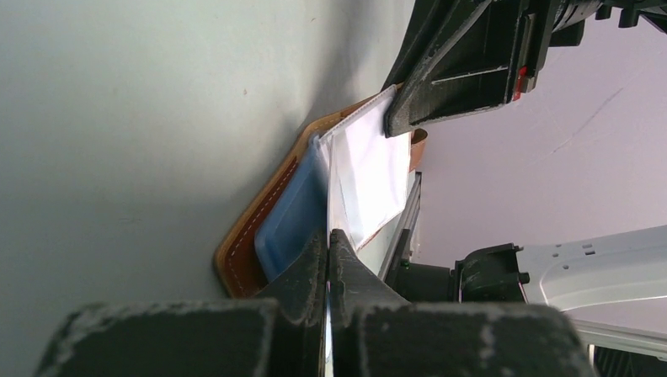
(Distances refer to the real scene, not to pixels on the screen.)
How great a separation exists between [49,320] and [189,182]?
0.044 m

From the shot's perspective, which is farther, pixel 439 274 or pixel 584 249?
pixel 439 274

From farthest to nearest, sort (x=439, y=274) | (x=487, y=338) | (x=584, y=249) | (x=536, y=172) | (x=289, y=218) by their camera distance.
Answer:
(x=536, y=172) > (x=439, y=274) > (x=584, y=249) > (x=289, y=218) > (x=487, y=338)

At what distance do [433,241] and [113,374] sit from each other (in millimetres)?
769

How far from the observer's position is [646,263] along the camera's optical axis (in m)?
0.321

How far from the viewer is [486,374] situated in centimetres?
3.0

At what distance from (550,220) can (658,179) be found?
168 millimetres

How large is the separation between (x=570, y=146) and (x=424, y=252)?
1.105 ft

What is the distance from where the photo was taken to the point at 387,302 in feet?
0.254

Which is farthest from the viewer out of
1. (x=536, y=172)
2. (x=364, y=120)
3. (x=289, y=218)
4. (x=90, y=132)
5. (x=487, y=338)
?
(x=536, y=172)

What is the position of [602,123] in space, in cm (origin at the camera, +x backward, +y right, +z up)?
(-59.2, 44.2, 10.7)

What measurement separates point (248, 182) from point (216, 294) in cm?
3.8

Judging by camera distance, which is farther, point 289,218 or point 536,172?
point 536,172

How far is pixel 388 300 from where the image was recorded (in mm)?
79

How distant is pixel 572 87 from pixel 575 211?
22.0 cm

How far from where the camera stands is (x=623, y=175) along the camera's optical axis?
0.604 meters

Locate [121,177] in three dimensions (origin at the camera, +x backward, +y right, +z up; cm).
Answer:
(-7.7, -4.5, 0.2)

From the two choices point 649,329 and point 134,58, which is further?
point 649,329

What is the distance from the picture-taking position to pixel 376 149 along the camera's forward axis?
0.660 ft

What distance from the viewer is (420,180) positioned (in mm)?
720

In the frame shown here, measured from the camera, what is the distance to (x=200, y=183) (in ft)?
0.333

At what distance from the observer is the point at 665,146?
0.570 meters

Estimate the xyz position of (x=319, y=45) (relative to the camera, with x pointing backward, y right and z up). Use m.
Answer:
(-0.178, -0.007, 0.070)
